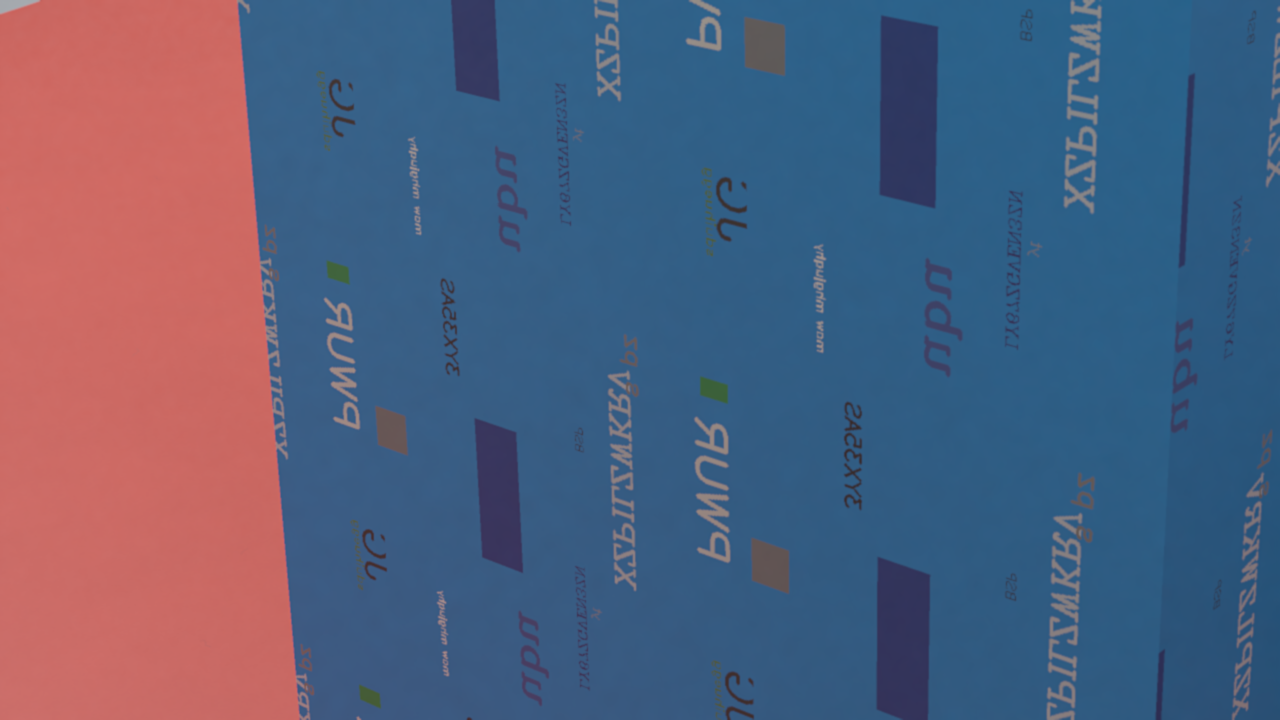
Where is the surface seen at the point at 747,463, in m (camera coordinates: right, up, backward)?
(0.015, -0.014, -0.382)

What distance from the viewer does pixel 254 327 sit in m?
0.712

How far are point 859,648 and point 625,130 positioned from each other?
7.7 cm

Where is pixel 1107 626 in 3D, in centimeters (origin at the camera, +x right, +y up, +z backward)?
(5.9, -3.4, -35.0)

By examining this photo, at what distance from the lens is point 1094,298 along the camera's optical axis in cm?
33.5

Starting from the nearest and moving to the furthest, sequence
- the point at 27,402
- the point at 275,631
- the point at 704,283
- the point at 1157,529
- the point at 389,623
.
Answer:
the point at 1157,529
the point at 704,283
the point at 389,623
the point at 275,631
the point at 27,402

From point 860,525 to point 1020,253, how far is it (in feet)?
0.166

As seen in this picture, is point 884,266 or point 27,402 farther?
point 27,402

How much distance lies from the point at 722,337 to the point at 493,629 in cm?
7.7

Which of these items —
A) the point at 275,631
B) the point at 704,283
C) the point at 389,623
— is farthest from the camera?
the point at 275,631

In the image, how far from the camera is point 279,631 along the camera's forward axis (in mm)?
562

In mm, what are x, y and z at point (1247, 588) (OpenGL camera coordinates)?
(79, -30, -361)

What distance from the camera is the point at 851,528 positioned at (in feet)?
1.225

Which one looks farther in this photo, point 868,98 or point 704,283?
point 704,283

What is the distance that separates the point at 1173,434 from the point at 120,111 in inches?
23.68

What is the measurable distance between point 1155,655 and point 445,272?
12.4 cm

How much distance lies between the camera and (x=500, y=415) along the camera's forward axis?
41.3 centimetres

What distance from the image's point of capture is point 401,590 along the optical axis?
442mm

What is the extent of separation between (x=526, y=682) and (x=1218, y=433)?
0.130 metres

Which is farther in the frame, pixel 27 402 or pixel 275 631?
pixel 27 402

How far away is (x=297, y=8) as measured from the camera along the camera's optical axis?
1.360 feet

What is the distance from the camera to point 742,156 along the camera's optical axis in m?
0.365

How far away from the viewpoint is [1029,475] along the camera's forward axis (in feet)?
1.149
